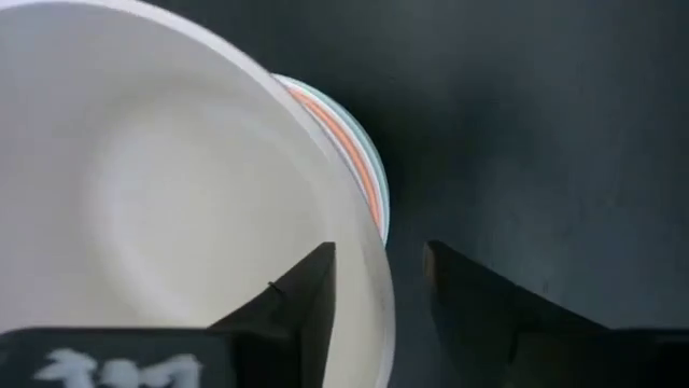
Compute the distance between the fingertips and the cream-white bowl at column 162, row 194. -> The distance from the fingertips to the cream-white bowl at column 162, row 194 is 10.9 cm.
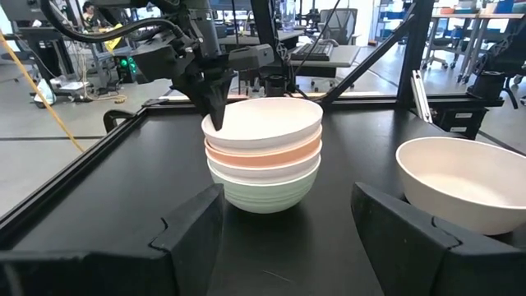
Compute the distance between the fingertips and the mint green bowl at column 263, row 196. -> The distance from the fingertips to the mint green bowl at column 263, row 196 is 18.6 cm.
